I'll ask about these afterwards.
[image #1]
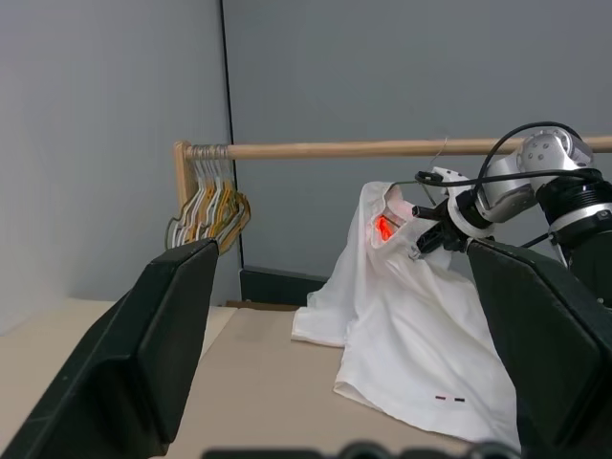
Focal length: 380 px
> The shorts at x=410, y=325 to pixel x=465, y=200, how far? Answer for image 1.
220 millimeters
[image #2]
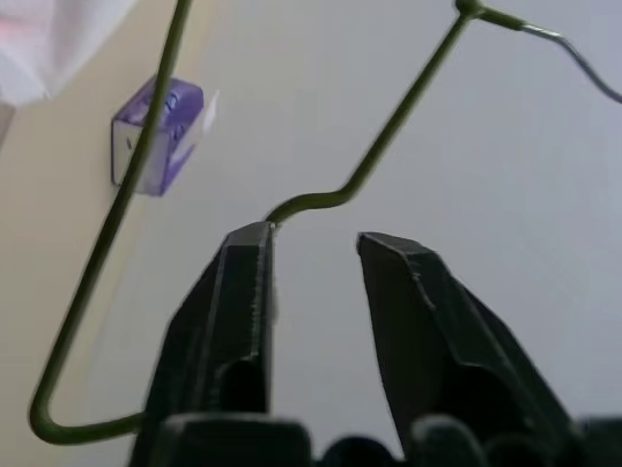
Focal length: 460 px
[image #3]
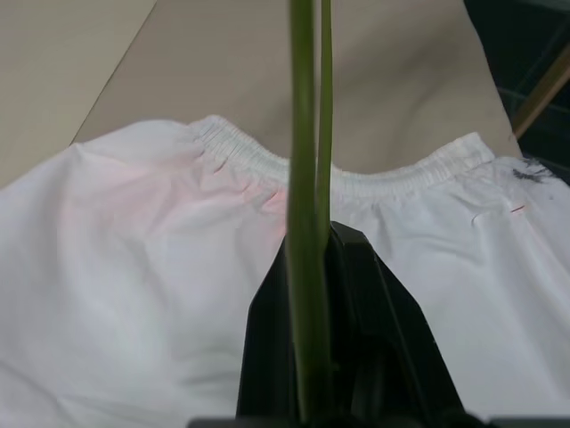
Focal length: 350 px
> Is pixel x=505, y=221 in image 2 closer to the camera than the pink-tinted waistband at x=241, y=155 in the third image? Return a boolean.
False
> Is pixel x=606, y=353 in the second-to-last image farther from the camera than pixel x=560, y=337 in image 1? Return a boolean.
True
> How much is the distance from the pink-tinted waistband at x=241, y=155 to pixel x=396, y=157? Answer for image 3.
129 millimeters
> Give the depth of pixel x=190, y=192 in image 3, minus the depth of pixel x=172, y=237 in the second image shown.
-438 millimeters
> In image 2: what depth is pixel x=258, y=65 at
724 millimeters
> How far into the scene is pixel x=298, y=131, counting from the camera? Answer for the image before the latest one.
719 millimeters
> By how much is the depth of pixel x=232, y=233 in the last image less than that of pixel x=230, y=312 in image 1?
506 millimeters
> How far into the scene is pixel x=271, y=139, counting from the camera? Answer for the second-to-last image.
712 millimeters
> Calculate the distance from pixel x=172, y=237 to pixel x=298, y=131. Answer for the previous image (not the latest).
255 millimeters
